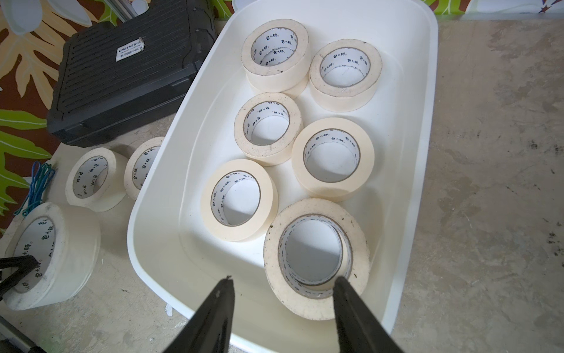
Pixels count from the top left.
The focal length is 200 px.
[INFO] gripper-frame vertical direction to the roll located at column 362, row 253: Down.
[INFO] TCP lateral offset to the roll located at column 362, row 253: 8.3 centimeters right.
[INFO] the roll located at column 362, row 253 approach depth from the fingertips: 8.9 centimeters.
